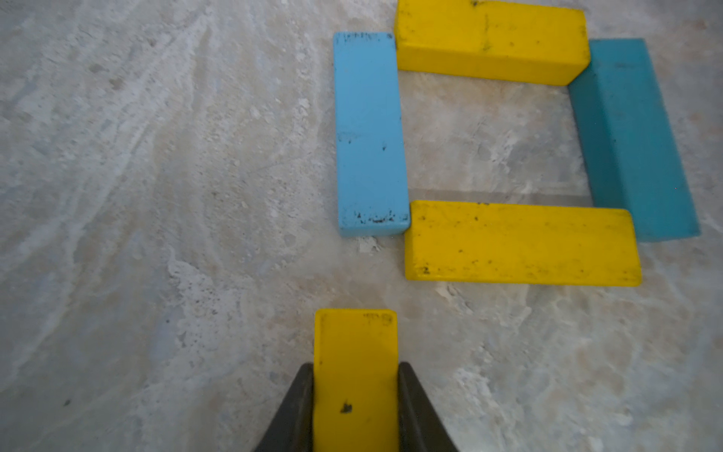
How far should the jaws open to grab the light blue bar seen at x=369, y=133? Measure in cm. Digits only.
2.8
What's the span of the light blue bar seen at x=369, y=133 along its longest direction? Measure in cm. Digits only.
8.7
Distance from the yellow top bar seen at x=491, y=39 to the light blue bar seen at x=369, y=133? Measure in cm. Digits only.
7.3
